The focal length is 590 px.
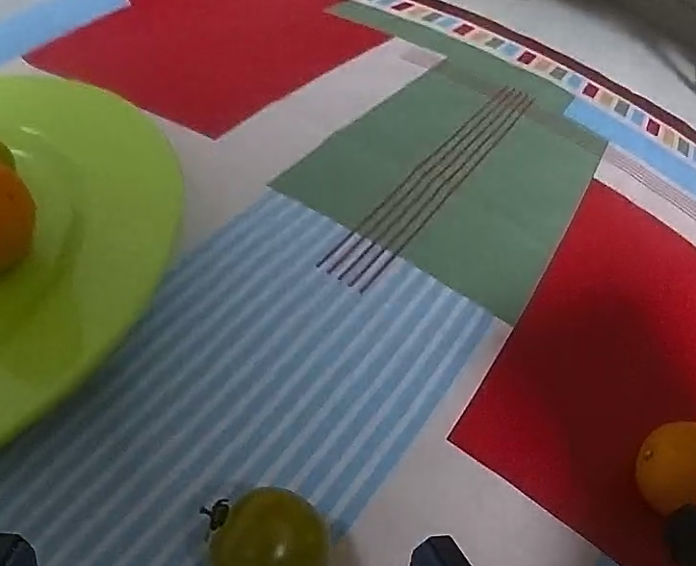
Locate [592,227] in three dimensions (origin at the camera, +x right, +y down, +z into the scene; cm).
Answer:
(11.4, -2.9, 25.9)

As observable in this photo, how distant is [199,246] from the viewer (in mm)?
206

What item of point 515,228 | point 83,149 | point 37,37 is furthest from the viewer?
point 37,37

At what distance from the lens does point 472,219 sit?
243 millimetres

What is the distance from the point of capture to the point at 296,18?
0.36 m

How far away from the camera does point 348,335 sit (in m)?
0.19

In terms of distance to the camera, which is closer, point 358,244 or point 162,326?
point 162,326

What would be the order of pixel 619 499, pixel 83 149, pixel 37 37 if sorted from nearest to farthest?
pixel 619 499 → pixel 83 149 → pixel 37 37

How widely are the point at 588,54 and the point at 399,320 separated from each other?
0.36m

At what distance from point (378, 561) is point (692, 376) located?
0.15m

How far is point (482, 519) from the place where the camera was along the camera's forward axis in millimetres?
154

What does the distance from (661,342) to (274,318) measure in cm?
15.7

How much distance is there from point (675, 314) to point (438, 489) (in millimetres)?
148

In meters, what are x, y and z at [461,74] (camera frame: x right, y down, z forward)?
(0.072, -0.127, 0.341)

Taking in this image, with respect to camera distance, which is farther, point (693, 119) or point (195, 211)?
point (693, 119)

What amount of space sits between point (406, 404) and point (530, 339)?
58mm

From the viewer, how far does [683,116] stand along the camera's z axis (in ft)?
1.29

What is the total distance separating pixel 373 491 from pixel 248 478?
34mm

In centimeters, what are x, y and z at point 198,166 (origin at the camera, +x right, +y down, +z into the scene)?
(-6.0, -5.0, 23.8)

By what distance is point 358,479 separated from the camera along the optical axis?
156mm

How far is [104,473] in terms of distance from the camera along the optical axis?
0.469ft

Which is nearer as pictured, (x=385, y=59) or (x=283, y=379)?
(x=283, y=379)

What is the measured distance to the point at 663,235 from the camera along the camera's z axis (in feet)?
0.89
